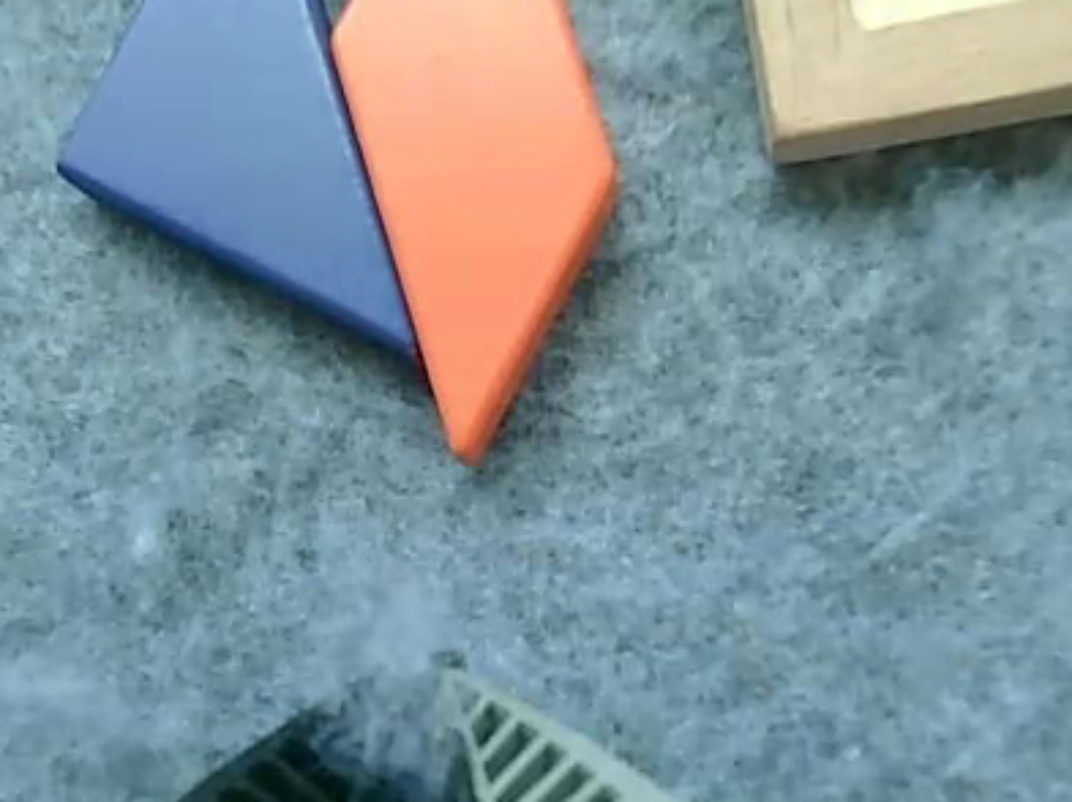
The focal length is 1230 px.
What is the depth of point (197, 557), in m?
0.144
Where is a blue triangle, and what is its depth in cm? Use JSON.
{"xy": [214, 135], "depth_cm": 13.7}
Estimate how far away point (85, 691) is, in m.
0.145
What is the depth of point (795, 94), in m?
0.128
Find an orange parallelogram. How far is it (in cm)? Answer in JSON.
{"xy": [467, 88], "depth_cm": 13.2}
